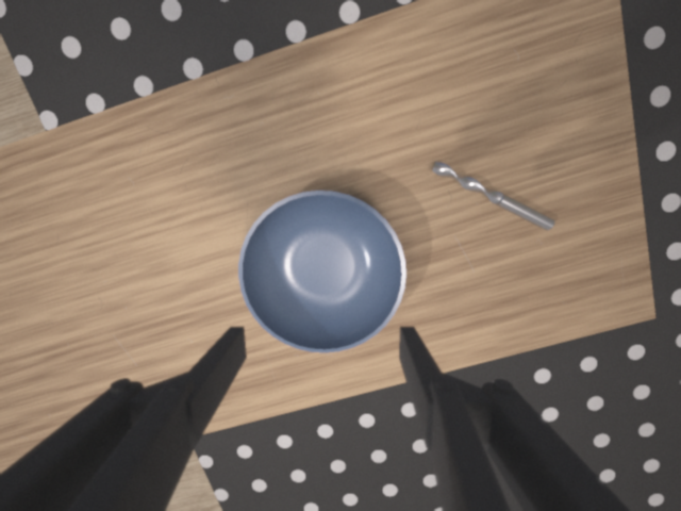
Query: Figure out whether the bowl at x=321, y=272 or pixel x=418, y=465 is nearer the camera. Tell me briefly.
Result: The bowl at x=321, y=272.
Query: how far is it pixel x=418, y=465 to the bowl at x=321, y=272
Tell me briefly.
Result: I get 22.2 cm.
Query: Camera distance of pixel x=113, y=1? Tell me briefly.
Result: 24.1 cm or so.
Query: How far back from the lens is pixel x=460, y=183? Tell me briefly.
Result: Its depth is about 25.3 cm.
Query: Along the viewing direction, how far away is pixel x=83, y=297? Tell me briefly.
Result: The depth is 28.8 cm.
